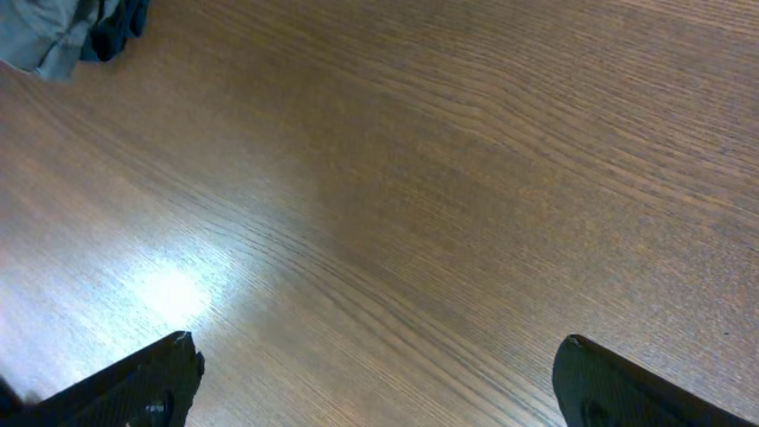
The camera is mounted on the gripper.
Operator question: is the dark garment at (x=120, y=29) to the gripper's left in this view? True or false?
True
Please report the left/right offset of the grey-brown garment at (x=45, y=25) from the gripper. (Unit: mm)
Estimate: 283 millimetres left.
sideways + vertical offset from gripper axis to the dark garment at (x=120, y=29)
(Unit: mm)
Move the gripper 250 millimetres left and 79 millimetres up.
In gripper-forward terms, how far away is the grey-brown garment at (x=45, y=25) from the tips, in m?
0.287 metres in the pointing direction.
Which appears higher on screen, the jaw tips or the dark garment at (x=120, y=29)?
In the photo, the dark garment at (x=120, y=29) appears higher than the jaw tips.
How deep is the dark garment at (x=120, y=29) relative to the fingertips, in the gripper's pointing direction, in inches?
13.2 inches along the approach axis.
